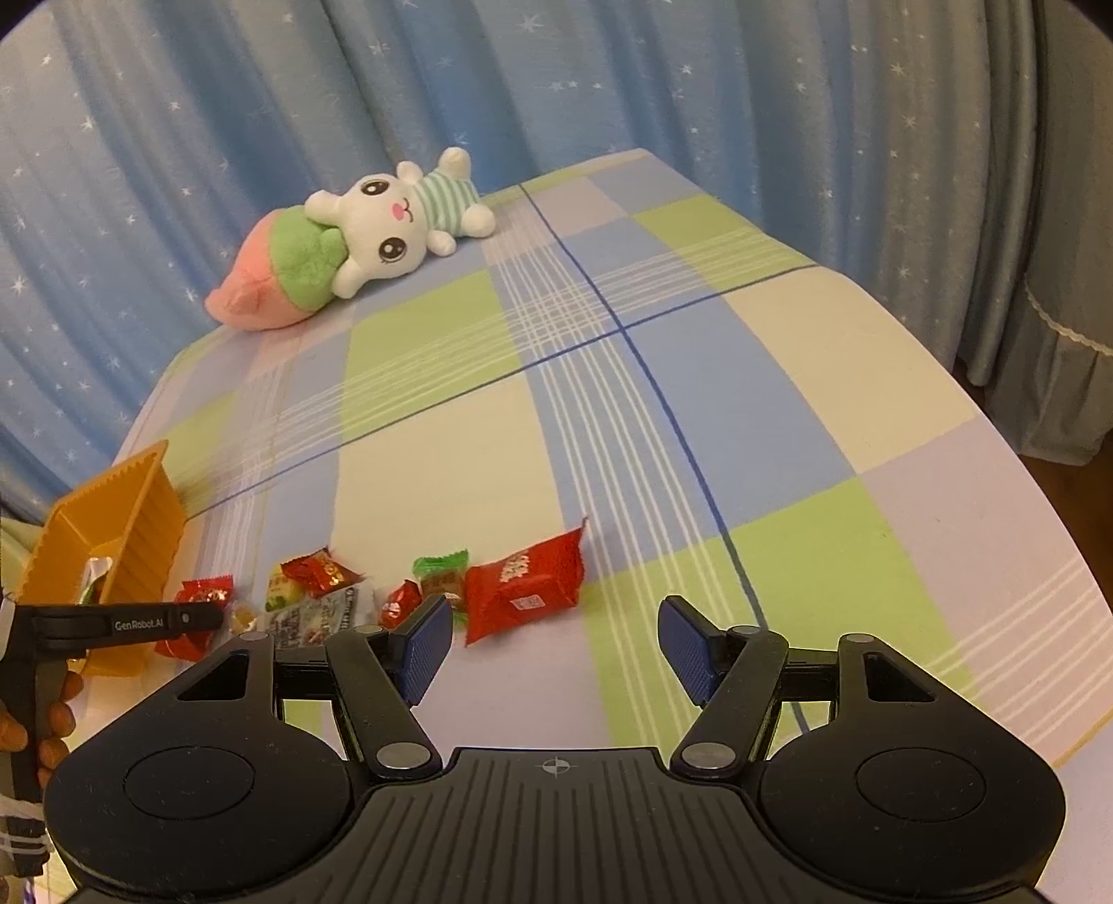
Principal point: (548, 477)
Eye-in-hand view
**Relative to the camera, where is the red snack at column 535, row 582? Axes are x right, y down, z forward; units are millimeters.**
(-8, 43, 217)

